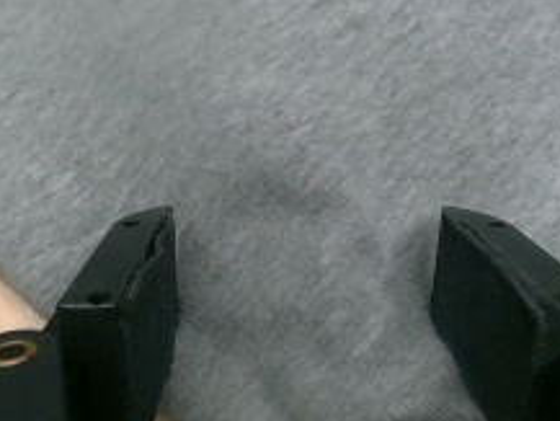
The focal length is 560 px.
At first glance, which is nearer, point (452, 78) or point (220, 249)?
point (220, 249)

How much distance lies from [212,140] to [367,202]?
3.2 centimetres

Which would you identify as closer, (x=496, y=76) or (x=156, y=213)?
(x=156, y=213)

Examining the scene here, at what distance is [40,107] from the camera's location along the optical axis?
0.115 metres

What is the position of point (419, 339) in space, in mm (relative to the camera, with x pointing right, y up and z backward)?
(23, -21, -93)

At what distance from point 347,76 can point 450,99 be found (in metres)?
0.022

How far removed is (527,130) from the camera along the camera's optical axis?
4.45 inches

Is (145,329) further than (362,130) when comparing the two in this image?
No

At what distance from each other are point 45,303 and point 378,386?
0.185 ft

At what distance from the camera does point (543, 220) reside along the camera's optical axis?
4.03 inches

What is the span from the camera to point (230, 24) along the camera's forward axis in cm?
12.8

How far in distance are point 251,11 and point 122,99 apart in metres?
0.037

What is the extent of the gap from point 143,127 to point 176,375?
5.0cm

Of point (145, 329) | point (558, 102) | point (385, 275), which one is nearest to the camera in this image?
point (145, 329)

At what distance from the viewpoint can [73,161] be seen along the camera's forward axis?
10.8 centimetres

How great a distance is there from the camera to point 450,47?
126mm

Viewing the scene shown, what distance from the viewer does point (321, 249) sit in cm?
9.8

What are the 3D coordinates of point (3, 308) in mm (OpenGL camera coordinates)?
(-52, -18, -102)

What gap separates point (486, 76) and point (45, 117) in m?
0.093

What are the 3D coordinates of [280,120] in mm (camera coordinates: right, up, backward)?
(0, 18, -111)

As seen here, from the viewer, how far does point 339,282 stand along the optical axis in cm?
9.5

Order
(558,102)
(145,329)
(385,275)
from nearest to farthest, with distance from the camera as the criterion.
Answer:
(145,329)
(385,275)
(558,102)

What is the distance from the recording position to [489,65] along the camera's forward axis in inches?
4.86
